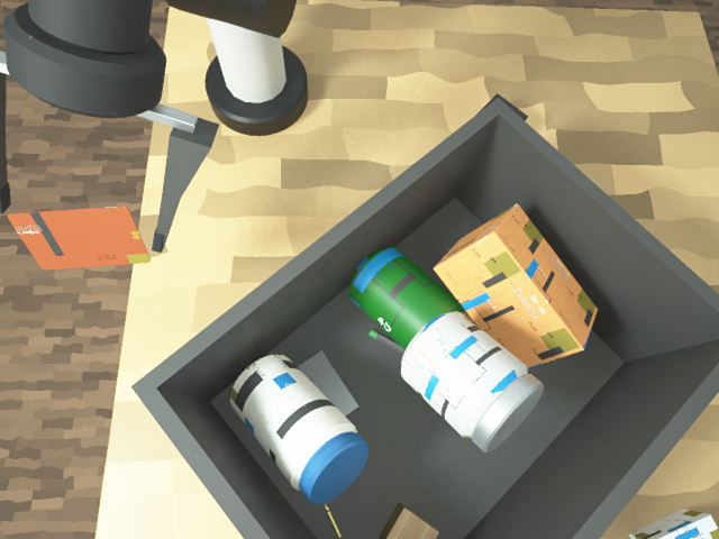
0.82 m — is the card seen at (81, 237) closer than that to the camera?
yep
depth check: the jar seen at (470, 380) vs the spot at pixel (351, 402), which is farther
the spot at pixel (351, 402)
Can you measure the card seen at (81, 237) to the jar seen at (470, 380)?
0.310 m
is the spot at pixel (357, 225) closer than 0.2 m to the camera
nope
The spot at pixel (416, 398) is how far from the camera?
0.524 m
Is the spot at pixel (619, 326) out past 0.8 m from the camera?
nope
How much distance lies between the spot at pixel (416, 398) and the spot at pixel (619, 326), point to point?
0.230 m
